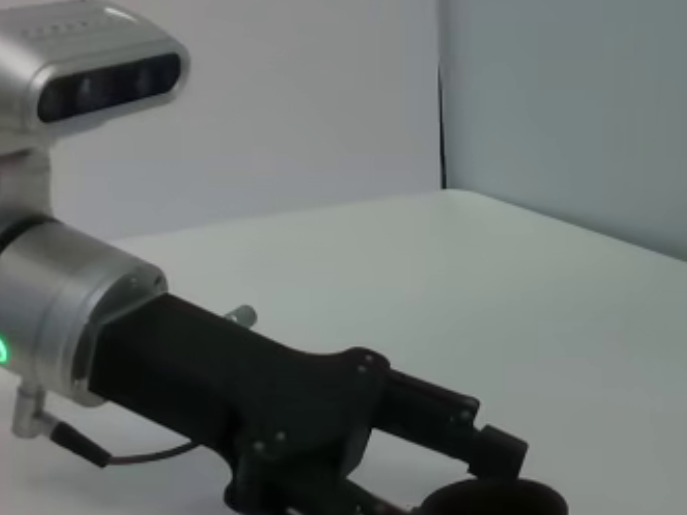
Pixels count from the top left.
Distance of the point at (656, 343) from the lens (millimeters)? 647 millimeters
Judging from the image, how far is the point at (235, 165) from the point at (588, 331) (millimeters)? 359 millimeters
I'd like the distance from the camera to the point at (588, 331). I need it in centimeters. 67.1 centimeters
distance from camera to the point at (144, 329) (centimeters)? 43.7 centimeters
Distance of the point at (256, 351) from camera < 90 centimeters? yes
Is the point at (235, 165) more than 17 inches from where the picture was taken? yes
